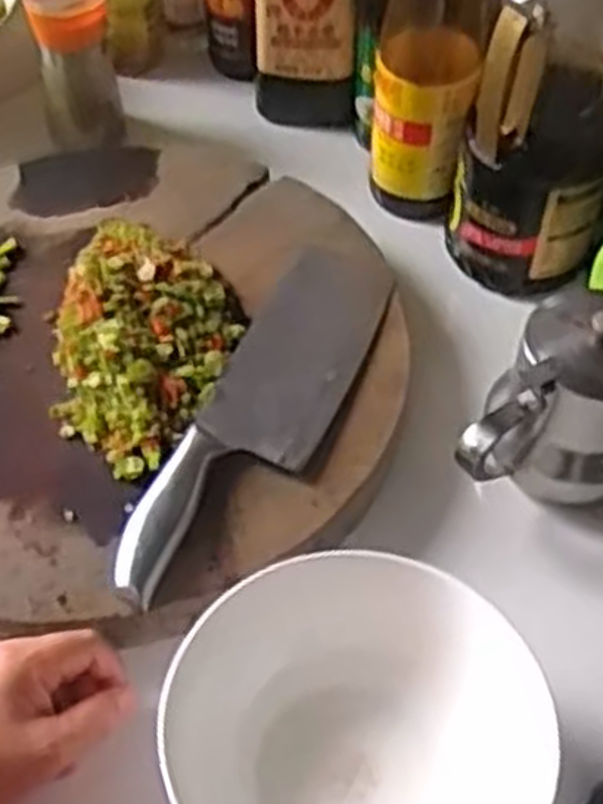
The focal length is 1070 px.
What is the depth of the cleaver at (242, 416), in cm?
63.1
